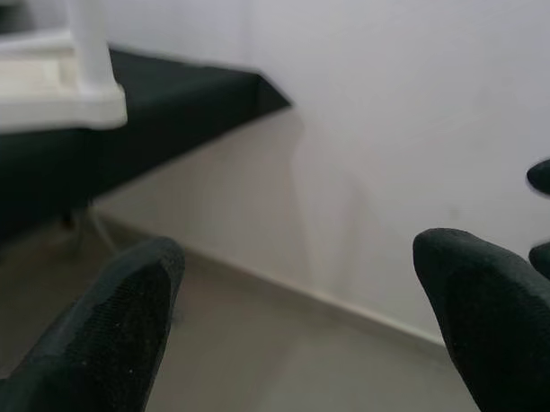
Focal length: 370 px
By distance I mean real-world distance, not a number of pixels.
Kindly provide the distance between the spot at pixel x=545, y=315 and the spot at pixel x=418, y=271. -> 40 mm
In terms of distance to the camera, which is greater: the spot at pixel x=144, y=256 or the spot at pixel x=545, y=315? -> The spot at pixel x=144, y=256
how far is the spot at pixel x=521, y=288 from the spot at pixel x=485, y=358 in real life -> 17 mm
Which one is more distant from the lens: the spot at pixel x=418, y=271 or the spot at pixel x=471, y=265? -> The spot at pixel x=418, y=271
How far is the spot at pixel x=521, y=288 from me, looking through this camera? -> 67 mm
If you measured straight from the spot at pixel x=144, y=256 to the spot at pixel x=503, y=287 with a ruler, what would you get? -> 75 mm
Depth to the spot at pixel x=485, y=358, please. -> 73 mm
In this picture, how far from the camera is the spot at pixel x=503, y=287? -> 70 mm
